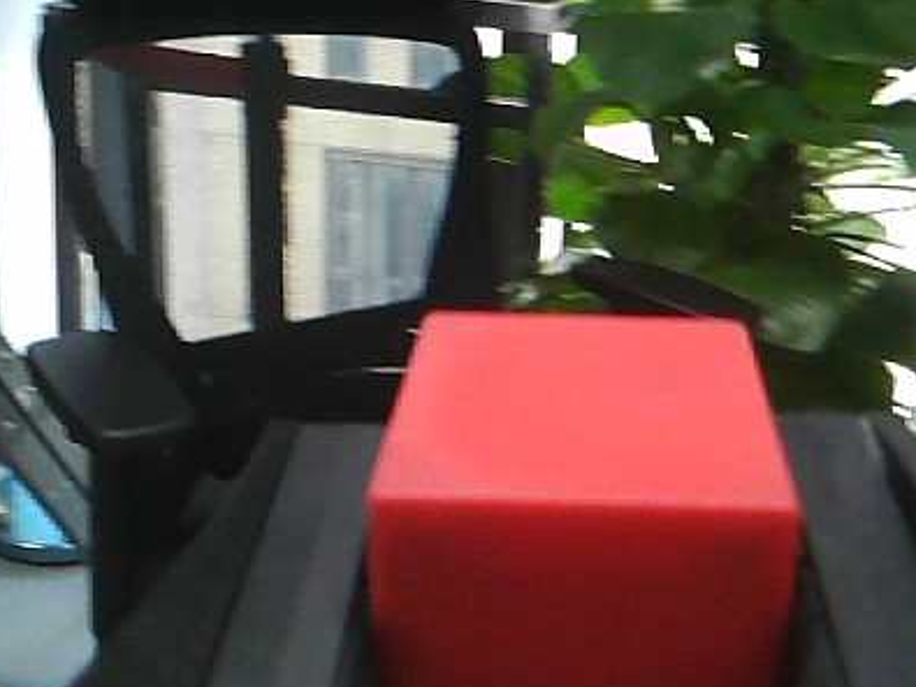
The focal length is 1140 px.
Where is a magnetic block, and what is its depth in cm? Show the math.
Location: (590, 521)
Opposite edges: (369, 545), (798, 545)
Apparent size = 798 − 369 = 429 px
True size ≈ 3.2 cm
Distance from the camera = focal length × true size / apparent size = 1140 × 3.2 / 429 = 8.5 cm
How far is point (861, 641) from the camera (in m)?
0.078
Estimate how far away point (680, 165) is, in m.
1.248
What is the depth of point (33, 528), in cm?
186.9
